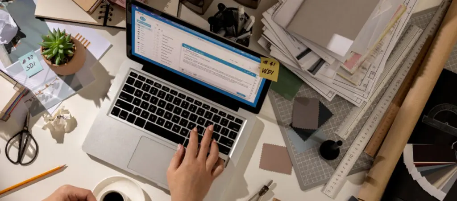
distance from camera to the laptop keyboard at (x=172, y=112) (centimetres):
100.9
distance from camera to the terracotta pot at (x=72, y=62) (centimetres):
98.8
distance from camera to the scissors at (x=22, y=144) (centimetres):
102.3
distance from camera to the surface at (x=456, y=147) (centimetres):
105.2
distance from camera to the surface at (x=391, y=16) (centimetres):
104.6
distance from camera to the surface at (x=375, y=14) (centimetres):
103.8
